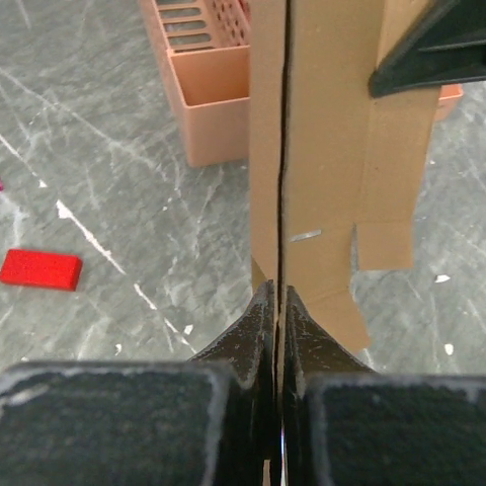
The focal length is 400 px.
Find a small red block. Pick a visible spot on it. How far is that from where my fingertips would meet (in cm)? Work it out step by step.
Where the fingertips would meet: at (286, 295), depth: about 14.9 cm
Small red block: at (28, 268), depth: about 33.0 cm
Ahead = object depth - fingertip depth = 33.0 - 14.9 = 18.1 cm
Right of the fingertips: about -21.5 cm
Down from the fingertips: about 0.1 cm
Distance = sqrt(ahead^2 + right^2 + down^2) = sqrt(18.1^2 + (-21.5)^2 + 0.1^2) = 28.1 cm
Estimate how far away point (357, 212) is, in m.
0.311
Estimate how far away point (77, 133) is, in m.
0.405
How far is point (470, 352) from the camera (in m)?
0.378
